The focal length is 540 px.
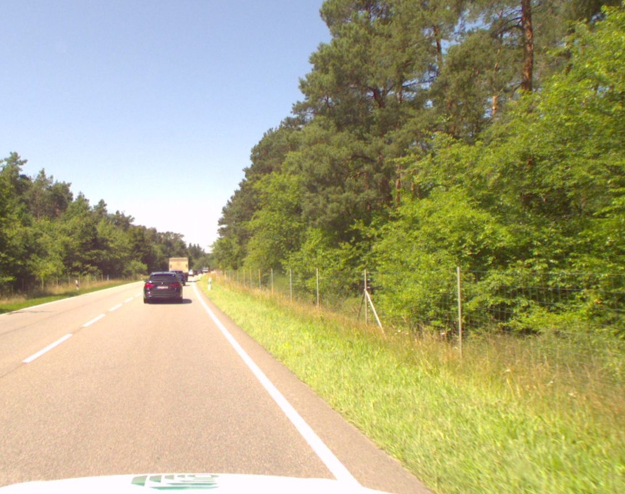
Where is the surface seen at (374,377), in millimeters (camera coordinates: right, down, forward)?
(708, 1668, 7369)

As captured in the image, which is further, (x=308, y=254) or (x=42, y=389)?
(x=308, y=254)

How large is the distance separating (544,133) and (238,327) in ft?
33.5

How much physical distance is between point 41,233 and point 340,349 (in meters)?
61.9

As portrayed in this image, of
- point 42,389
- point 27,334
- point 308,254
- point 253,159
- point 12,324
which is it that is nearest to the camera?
point 42,389

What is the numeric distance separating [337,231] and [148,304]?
1310cm

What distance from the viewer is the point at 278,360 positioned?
9.24 metres

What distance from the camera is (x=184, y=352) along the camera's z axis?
9835 millimetres

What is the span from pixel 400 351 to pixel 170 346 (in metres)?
4.25

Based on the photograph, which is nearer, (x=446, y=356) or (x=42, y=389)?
(x=42, y=389)

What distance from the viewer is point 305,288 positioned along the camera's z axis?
32.7m

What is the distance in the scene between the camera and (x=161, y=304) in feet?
77.3

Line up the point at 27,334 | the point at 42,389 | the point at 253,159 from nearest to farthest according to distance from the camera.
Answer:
the point at 42,389, the point at 27,334, the point at 253,159

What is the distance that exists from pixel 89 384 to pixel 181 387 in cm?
132

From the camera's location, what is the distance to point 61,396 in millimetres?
6077

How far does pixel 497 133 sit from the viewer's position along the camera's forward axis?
18810 millimetres

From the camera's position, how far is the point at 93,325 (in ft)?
46.2

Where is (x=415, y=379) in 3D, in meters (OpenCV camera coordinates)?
(1.19, 1.65, 7.35)

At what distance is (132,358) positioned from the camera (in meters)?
8.89

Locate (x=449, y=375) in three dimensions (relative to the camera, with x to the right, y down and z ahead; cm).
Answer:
(174, 174, 806)

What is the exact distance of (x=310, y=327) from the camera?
45.8 ft

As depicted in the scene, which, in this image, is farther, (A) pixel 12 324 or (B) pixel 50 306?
(B) pixel 50 306

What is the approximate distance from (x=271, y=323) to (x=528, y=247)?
937 cm
